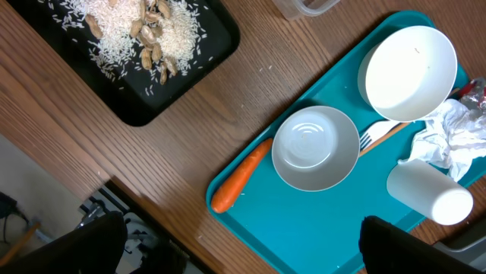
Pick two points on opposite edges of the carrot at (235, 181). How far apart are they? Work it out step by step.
True size ≈ 12.5 cm
Edges: (215, 211), (264, 141)
Apparent size = √((264 − 215)² + (211 − 141)²) = 85 px
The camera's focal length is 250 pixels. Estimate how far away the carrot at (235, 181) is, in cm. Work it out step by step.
Depth = focal length × true size ÷ apparent size = 250 × 12.5 ÷ 85 = 36.8 cm
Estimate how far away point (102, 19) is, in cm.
30.9
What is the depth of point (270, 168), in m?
0.38
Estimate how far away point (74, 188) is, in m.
0.37
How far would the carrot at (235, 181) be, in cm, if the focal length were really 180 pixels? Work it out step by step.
Depth = focal length × true size ÷ apparent size = 180 × 12.5 ÷ 85 = 26.5 cm
